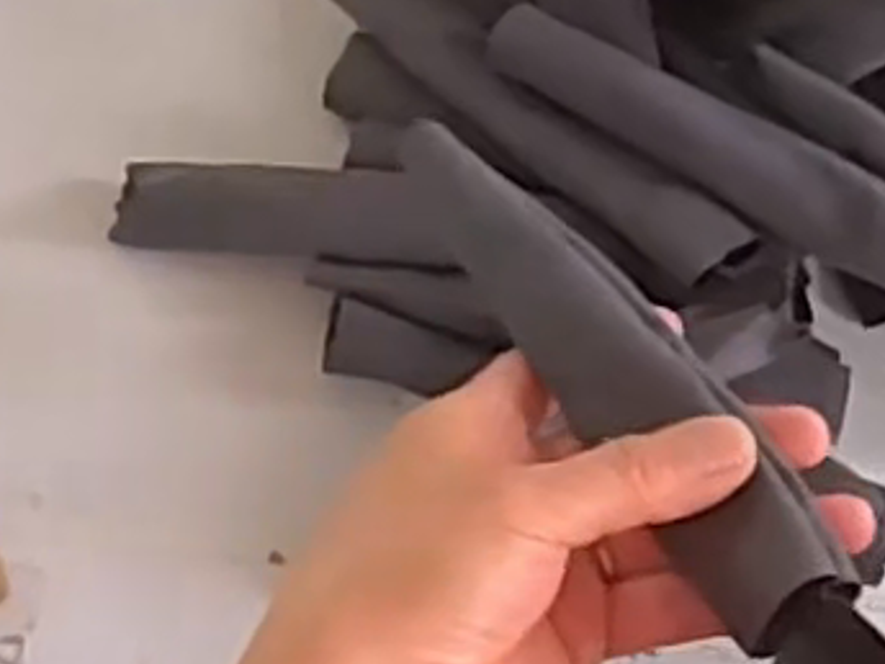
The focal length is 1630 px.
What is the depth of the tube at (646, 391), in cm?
42.0
